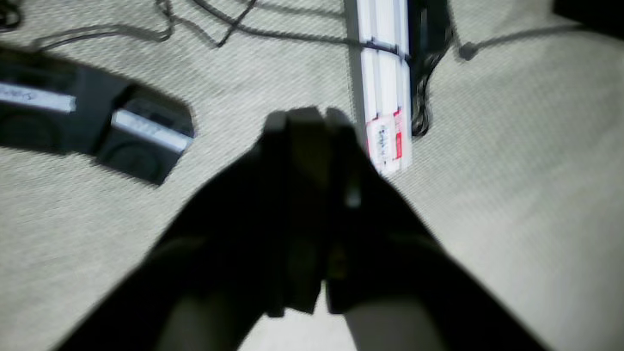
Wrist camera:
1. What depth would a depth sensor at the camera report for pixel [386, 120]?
470mm.
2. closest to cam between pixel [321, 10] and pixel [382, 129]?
Pixel [321, 10].
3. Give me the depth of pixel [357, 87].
451mm.
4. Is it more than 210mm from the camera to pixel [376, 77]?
Yes.
